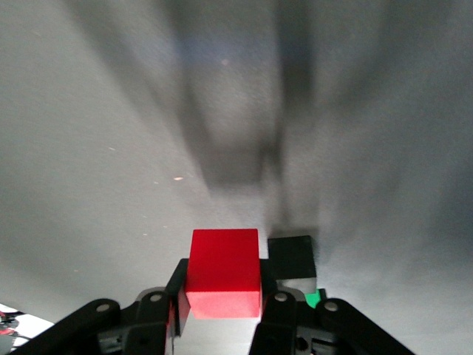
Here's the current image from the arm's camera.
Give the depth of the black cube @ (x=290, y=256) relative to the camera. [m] 0.215 meters
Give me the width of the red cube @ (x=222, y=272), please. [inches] 1.3 inches
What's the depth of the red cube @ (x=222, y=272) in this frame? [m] 0.132 meters
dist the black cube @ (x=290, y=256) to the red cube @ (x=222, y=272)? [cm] 9.6 centimeters
